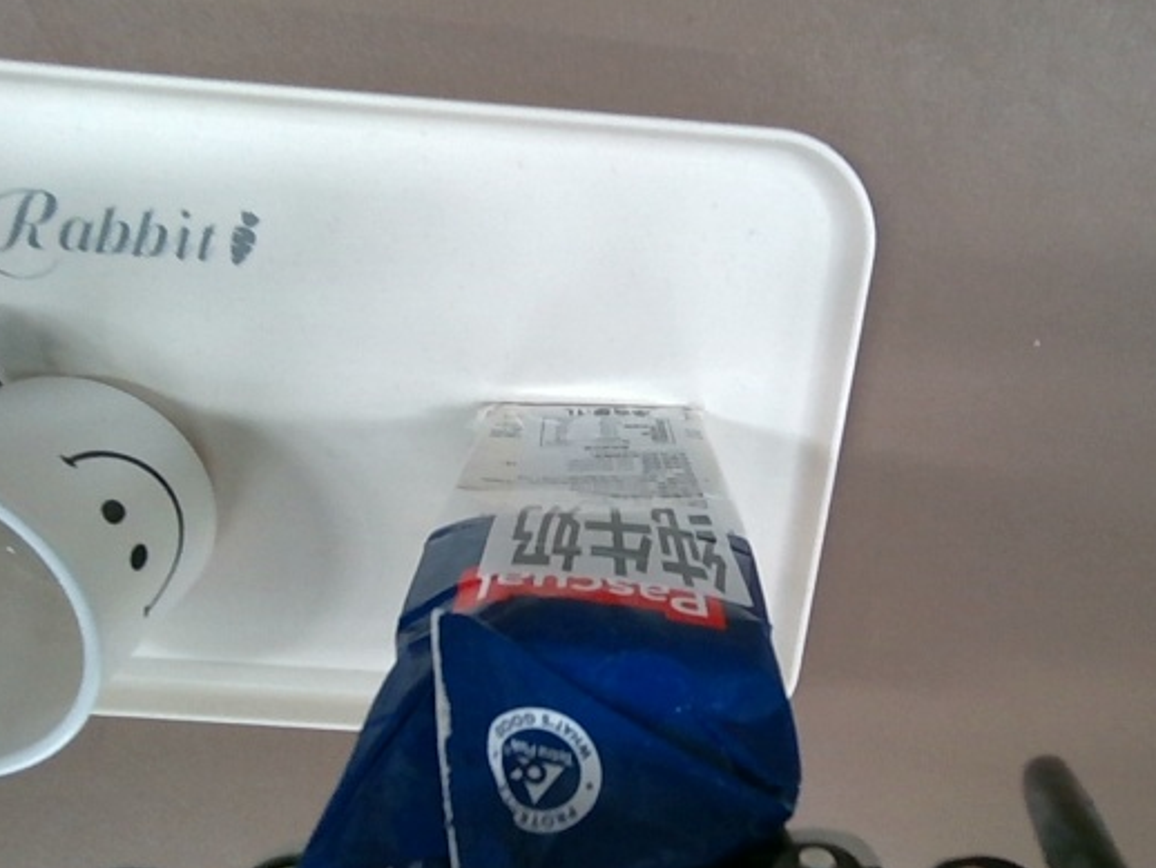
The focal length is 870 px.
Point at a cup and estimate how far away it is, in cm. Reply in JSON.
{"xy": [63, 496], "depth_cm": 22.4}
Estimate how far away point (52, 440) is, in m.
0.24
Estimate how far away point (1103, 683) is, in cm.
34.1
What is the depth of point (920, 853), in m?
0.37
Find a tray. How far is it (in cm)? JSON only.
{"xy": [322, 273], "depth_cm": 27.1}
